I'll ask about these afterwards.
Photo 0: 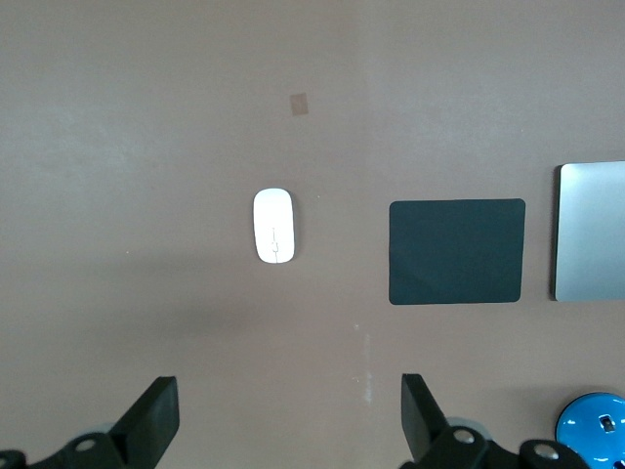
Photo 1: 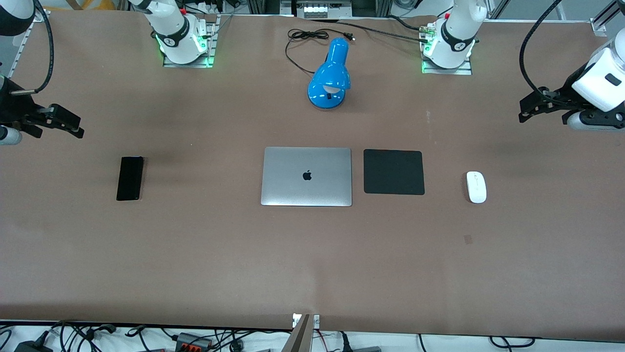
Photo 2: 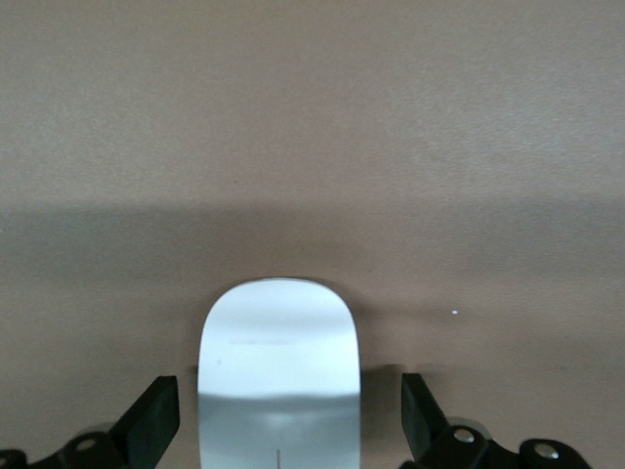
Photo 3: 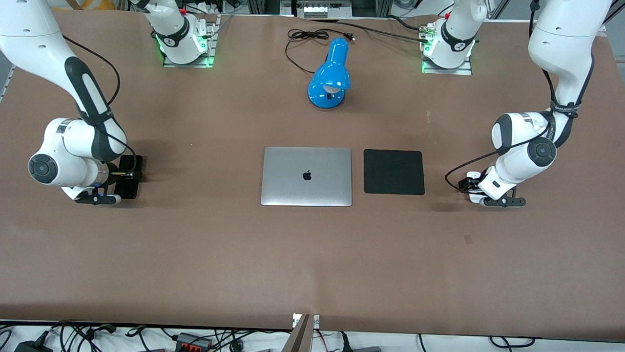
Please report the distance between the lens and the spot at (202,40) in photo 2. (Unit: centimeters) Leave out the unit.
13.7

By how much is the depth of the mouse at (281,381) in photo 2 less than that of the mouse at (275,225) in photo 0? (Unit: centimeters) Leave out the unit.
43.1

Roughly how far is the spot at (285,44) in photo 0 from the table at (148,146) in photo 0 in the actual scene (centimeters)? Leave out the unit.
25.0

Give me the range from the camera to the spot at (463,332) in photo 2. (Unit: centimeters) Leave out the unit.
15.0

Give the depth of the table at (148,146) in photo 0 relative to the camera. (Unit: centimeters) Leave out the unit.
56.3

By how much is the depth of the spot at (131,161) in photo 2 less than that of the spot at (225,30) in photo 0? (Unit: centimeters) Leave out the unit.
39.5

